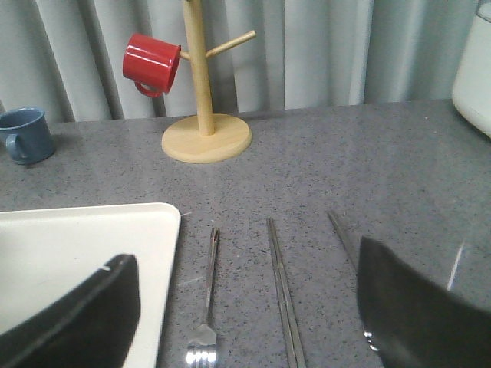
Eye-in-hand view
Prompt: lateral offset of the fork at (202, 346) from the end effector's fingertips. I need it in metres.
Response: Left 0.040 metres.

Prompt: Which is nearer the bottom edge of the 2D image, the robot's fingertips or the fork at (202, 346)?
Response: The fork at (202, 346).

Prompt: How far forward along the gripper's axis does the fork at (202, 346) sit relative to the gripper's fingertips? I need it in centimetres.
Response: 15.8 centimetres.

